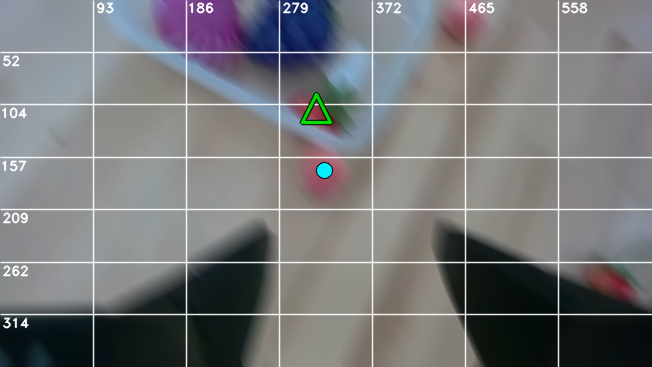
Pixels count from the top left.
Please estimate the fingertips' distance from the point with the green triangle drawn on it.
11.8 cm
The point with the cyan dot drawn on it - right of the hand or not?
no
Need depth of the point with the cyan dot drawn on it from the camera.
20.0 cm
